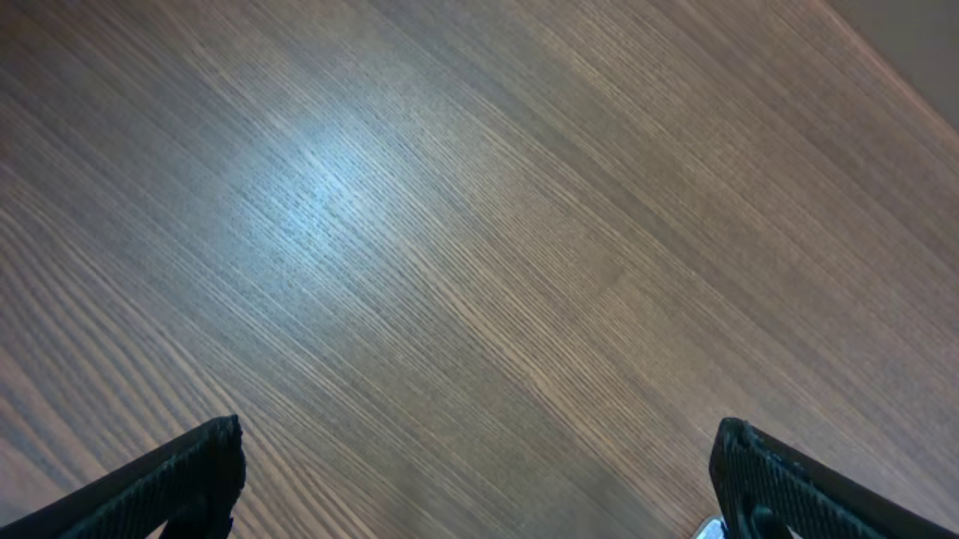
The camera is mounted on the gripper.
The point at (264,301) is 0cm above the tabletop.
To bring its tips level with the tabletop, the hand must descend 20cm.
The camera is 30cm above the tabletop.
